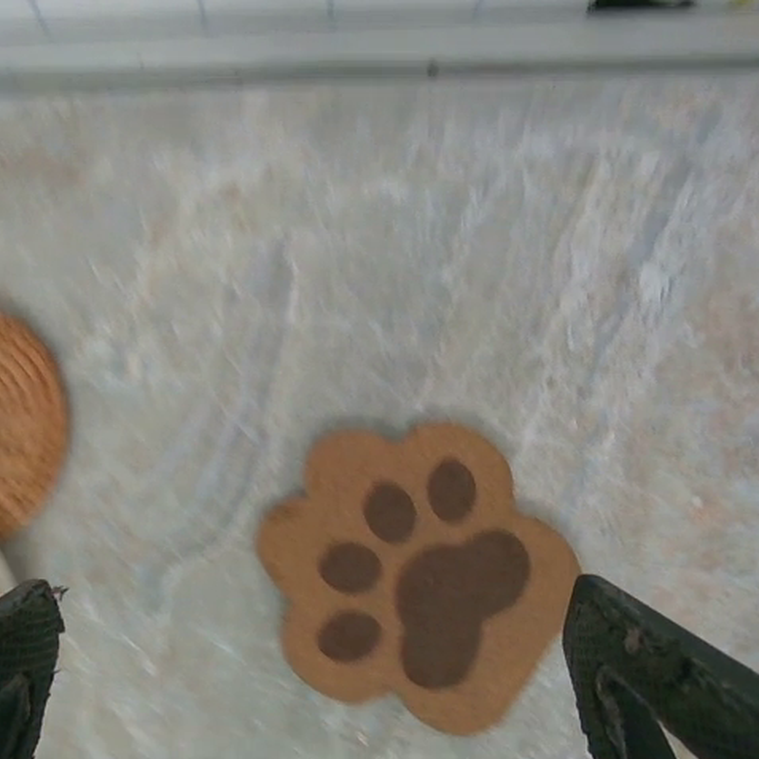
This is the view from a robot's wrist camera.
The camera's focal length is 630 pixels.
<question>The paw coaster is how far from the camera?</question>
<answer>Looks like 9.6 in.</answer>
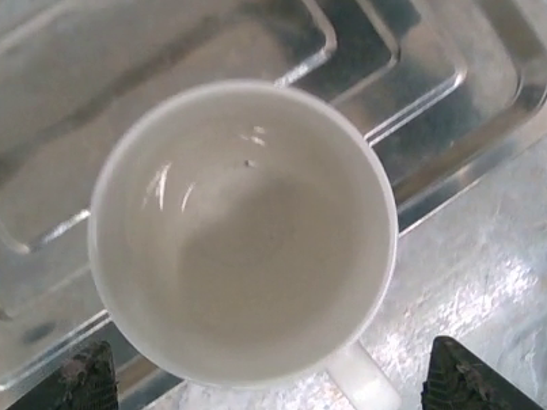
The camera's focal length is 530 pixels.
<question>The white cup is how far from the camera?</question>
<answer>Looks like 9.4 in.</answer>
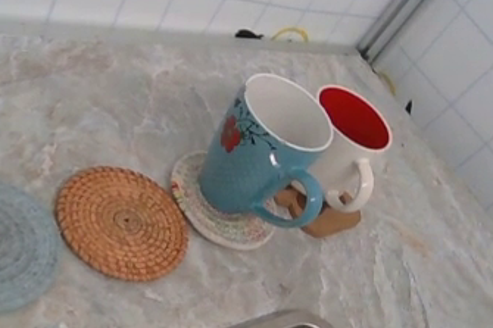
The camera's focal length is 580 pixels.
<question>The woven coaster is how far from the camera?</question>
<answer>Looks like 17.7 in.</answer>
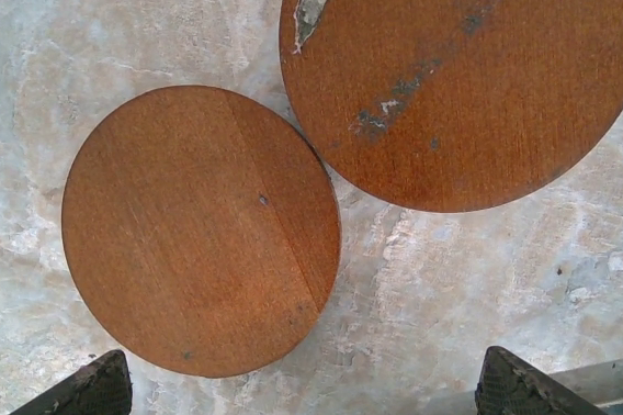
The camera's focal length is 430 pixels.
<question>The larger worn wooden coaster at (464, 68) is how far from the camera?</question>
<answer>Looks like 5.2 in.</answer>
